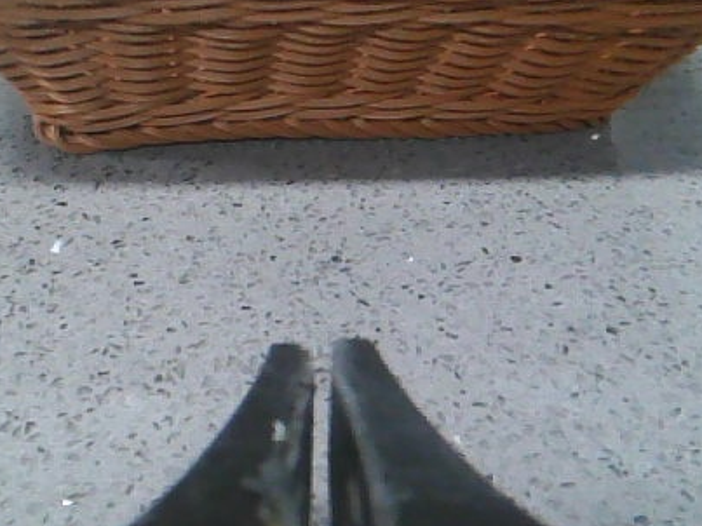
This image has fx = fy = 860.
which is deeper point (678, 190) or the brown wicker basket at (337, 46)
point (678, 190)
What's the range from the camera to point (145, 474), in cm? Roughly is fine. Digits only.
16
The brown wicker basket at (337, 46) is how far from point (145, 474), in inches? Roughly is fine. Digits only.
4
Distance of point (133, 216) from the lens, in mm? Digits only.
218
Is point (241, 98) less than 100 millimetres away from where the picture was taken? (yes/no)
No.
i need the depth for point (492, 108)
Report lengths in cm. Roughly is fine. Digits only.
25
